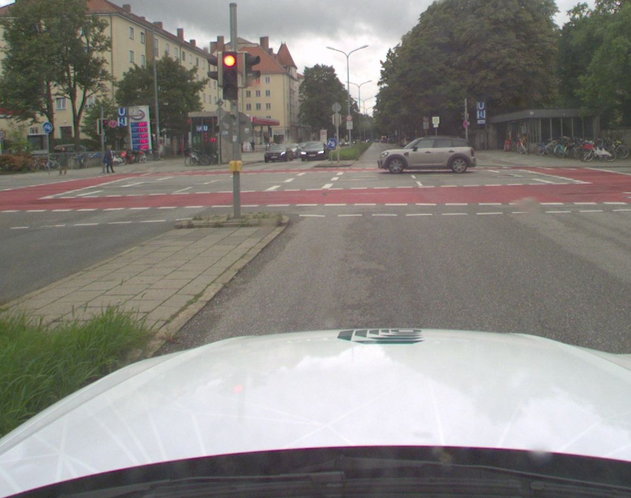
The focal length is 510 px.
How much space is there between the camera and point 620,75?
2496 cm

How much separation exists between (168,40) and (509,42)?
49035 mm

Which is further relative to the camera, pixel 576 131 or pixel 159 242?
pixel 576 131

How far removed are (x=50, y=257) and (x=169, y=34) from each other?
256 feet

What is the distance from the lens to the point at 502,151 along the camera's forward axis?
39.8m

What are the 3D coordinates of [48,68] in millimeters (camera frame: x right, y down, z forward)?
(-19643, -13214, 38453)

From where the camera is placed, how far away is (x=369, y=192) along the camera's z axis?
47.8 ft

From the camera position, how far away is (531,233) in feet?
25.9

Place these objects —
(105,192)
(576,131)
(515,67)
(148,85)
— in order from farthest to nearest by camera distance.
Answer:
(148,85) → (515,67) → (576,131) → (105,192)

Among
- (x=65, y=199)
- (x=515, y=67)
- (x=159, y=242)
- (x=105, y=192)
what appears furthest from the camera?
(x=515, y=67)

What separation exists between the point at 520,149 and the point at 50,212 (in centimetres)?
3001

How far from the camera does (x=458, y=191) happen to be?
45.7ft

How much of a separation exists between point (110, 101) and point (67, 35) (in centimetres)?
1217

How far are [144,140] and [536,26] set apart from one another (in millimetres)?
37426

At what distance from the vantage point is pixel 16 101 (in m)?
36.2

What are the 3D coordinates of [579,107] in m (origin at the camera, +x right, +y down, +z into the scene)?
(17.74, -9.04, 31.54)

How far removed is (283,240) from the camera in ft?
26.2

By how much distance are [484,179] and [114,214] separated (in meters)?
11.9

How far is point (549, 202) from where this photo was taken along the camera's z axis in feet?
36.1

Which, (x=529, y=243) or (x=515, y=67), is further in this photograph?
(x=515, y=67)

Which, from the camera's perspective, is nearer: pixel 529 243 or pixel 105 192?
pixel 529 243

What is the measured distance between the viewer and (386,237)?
8109mm

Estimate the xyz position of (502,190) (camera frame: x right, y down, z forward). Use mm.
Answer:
(5217, -1542, 13729)
